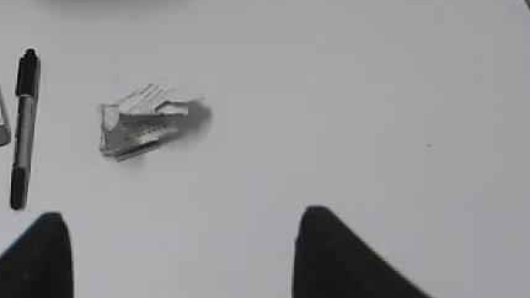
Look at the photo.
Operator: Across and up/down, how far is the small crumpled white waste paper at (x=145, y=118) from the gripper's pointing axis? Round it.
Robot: 0.02 m left, 0.09 m down
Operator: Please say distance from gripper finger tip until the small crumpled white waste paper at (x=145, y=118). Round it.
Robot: around 0.29 m
